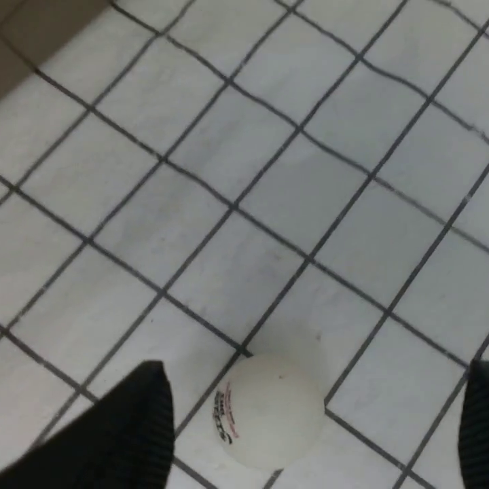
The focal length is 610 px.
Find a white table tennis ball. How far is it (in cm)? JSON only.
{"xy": [268, 406], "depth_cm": 21.5}
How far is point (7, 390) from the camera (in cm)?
24.6
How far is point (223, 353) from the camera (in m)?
0.257
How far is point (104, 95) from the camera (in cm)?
29.6
